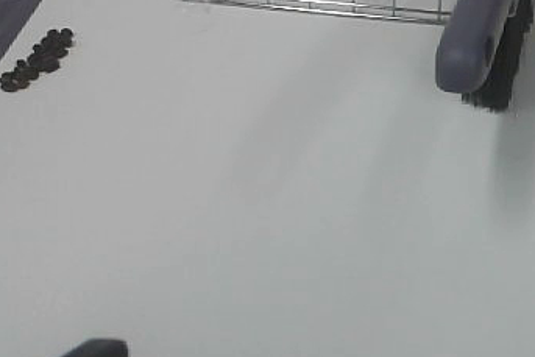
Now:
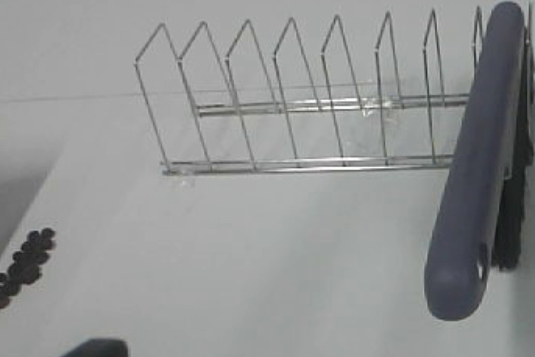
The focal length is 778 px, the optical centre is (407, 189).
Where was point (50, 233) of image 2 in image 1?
[69, 33]
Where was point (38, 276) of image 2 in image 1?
[57, 67]
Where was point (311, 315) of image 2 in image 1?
[313, 126]
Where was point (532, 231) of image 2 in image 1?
[524, 83]
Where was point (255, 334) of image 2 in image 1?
[260, 135]
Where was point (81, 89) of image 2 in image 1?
out of view
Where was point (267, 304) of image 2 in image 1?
[273, 113]
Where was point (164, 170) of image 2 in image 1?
out of view
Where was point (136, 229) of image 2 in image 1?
[152, 40]
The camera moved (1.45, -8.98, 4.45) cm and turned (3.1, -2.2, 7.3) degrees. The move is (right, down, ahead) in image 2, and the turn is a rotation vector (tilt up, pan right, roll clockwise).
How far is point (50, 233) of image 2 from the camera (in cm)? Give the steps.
In image 1: (69, 33)
Lens distortion: small
With the camera's turn undone = (69, 33) rotated by (-3.1, 2.2, -7.3) degrees = (92, 119)
Disparity in y = 119 - 233 = -114 px
Pixels from centre = 119 - 189 = -70 px
Depth = (focal length · move down - pixels from centre · move ahead) / disparity = (778 · (-8.98) - (-70) · 4.45) / (-114) = (-6986.44 - (-311.5)) / (-114) = -6674.94 / (-114) = 58.6 cm
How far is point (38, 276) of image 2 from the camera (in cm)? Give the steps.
In image 1: (57, 67)
Lens distortion: small
With the camera's turn undone = (57, 67) rotated by (-3.1, 2.2, -7.3) degrees = (84, 154)
Disparity in y = 154 - 276 = -122 px
Pixels from centre = 154 - 189 = -35 px
Depth = (focal length · move down - pixels from centre · move ahead) / disparity = (778 · (-8.98) - (-35) · 4.45) / (-122) = (-6986.44 - (-155.75)) / (-122) = -6830.69 / (-122) = 56.0 cm
